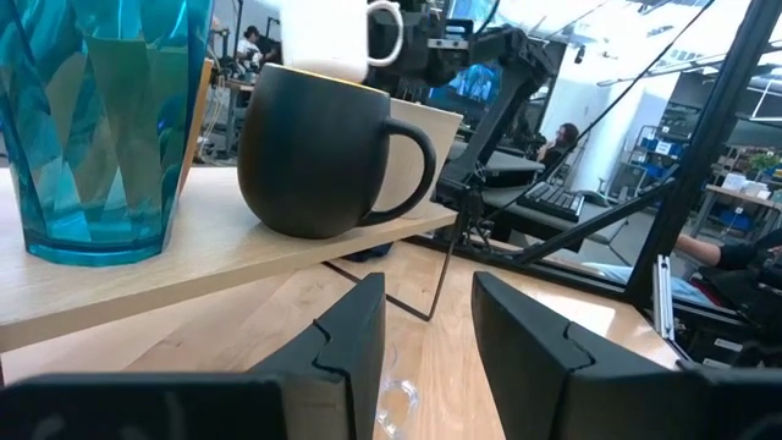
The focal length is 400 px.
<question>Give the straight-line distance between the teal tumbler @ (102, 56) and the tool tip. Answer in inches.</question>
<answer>around 6.6 inches</answer>
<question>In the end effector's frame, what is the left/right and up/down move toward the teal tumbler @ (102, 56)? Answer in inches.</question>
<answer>left 5.2 inches / up 2.6 inches</answer>
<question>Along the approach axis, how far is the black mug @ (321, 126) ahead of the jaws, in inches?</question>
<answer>around 5.7 inches</answer>
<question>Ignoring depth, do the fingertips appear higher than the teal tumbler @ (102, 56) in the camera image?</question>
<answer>no</answer>
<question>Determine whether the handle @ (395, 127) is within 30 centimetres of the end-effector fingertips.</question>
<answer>yes</answer>
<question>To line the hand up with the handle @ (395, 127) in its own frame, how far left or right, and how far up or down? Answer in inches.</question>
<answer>left 0.4 inches / up 1.0 inches</answer>
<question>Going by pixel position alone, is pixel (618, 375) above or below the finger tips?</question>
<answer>below</answer>
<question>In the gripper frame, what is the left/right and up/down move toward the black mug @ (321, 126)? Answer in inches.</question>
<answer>left 2.1 inches / up 1.2 inches</answer>
